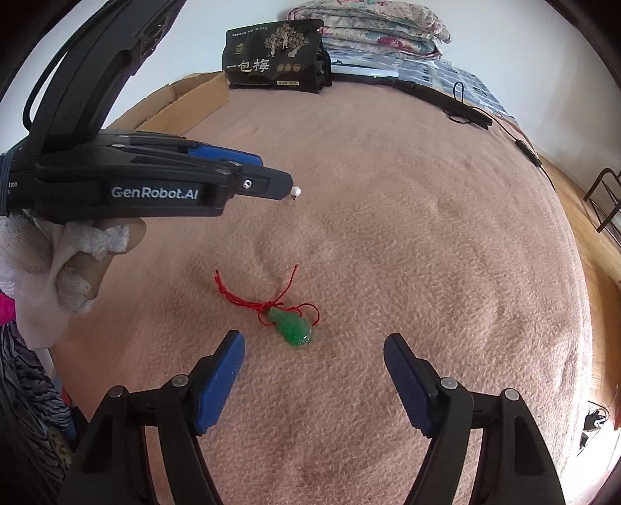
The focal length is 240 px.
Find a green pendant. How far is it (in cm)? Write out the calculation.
Location: (294, 326)
Edges: (279, 309), (306, 342)
Apparent span = √((306 − 279)² + (342 − 309)²) = 43 px
Actual span ≈ 2.6 cm
Distance from the camera = focal length × actual span ÷ apparent span = 240 × 2.6 ÷ 43 = 14.5 cm
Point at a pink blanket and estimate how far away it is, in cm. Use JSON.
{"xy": [421, 227], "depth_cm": 17.6}
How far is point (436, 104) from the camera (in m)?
0.326
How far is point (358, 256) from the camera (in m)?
0.165
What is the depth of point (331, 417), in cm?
11.5
